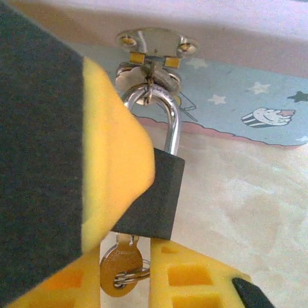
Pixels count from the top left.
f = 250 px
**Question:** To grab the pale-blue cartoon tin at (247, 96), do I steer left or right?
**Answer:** right

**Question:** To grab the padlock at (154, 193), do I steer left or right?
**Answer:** right

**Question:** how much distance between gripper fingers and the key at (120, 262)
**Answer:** approx. 16 mm

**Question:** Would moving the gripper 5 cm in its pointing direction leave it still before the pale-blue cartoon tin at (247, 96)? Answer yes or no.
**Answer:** no

